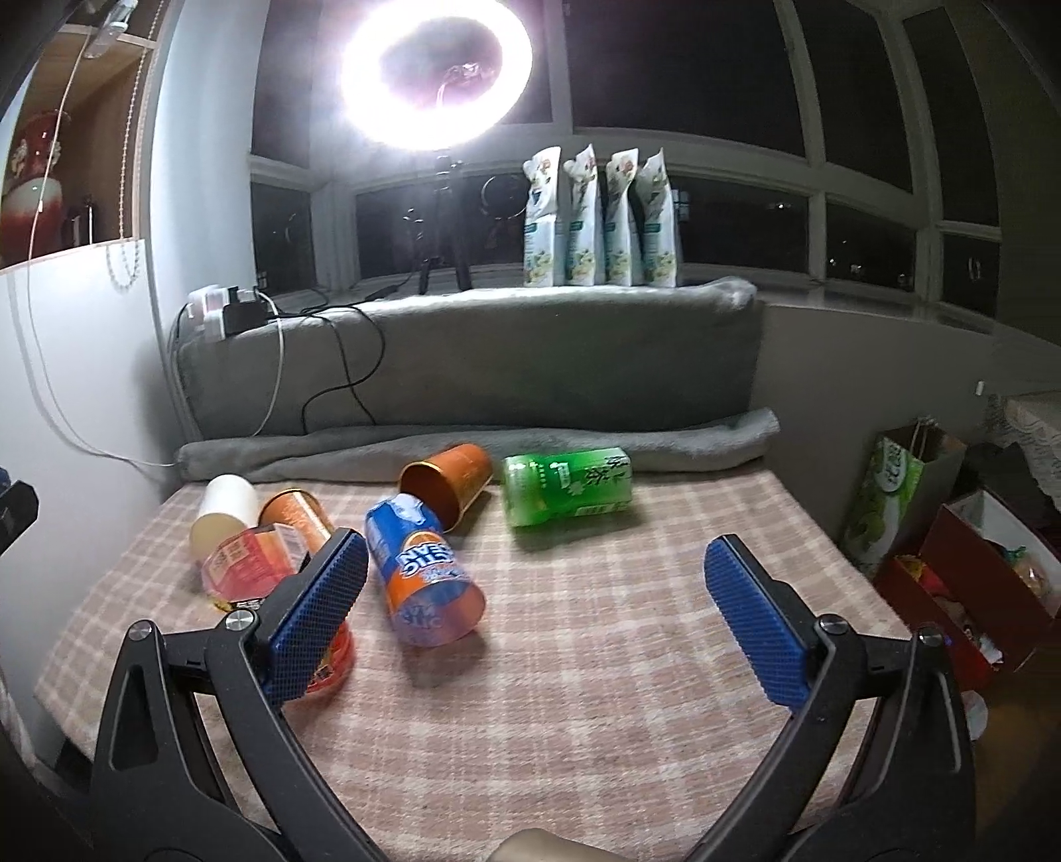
A grasp on the green bottle requires a jaw opening of about 58 millimeters.
Looking at the green bottle and the grey blanket at pixel column 363, row 453, the camera sits closer to the green bottle.
From where the picture was taken, the copper cup at pixel column 451, row 477 is about 360 millimeters away.
